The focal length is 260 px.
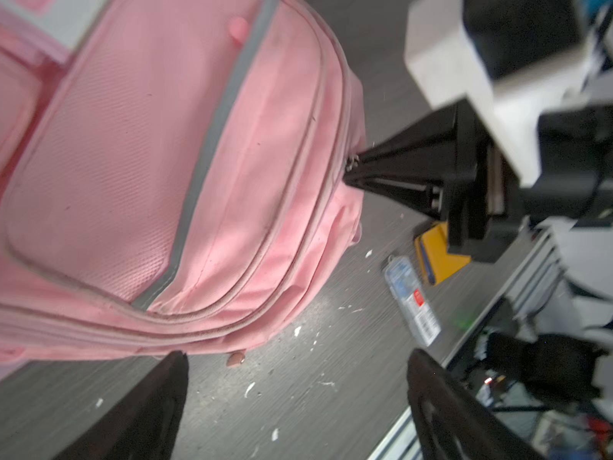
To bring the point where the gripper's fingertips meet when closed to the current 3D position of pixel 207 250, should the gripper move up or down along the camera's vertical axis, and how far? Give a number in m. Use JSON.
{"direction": "up", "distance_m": 0.035}

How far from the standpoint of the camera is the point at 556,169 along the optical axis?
13.0 centimetres

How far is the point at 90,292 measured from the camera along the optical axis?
0.471 feet

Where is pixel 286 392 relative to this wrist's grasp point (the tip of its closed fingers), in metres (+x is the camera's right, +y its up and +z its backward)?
(-0.018, -0.124, -0.202)

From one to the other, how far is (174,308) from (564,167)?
0.226 m

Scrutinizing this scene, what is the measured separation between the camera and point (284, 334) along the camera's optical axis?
30.0cm

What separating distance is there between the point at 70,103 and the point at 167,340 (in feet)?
0.479

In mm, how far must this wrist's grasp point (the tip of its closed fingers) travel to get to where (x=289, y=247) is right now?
103

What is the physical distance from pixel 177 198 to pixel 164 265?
40 mm

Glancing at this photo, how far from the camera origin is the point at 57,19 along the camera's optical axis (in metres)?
0.139

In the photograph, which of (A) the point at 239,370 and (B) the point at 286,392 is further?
(B) the point at 286,392

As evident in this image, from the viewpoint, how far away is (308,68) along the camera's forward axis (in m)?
0.179

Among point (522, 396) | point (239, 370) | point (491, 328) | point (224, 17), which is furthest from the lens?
point (522, 396)

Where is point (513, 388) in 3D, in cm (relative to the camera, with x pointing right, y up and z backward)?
(36.7, -26.4, -48.9)

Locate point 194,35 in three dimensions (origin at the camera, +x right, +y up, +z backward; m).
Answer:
(-0.076, 0.123, -0.166)

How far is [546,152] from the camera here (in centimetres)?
13.0

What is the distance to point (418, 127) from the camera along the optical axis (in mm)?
153

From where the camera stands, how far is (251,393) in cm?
27.9

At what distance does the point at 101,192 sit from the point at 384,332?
0.356m

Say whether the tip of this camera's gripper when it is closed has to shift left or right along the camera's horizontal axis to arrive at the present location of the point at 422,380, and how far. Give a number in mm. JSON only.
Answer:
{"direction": "right", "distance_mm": 43}

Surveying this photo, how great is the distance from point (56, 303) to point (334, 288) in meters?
0.264

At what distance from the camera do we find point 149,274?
6.16 inches

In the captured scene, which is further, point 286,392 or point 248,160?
point 286,392

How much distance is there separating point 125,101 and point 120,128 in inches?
0.66

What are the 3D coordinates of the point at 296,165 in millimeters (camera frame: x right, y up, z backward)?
(-7, 43, -181)

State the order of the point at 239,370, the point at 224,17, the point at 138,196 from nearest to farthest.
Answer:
the point at 138,196 → the point at 224,17 → the point at 239,370

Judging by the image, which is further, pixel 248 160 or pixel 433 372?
pixel 248 160
